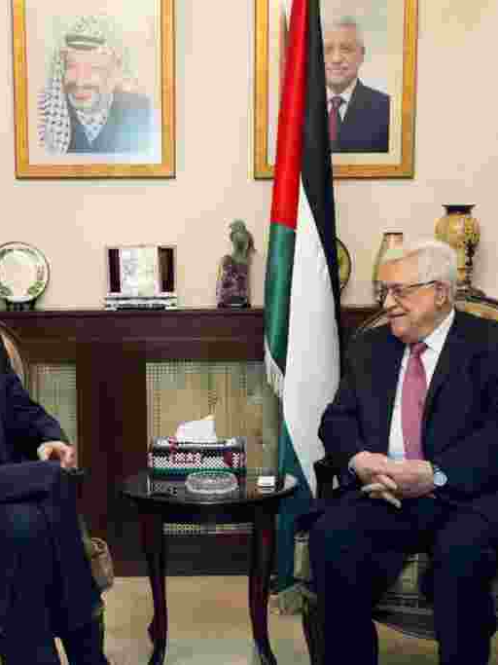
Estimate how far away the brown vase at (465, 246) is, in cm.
435.5
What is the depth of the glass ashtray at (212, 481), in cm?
335.5
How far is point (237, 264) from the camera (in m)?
4.45
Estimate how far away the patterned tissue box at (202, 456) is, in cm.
353.7
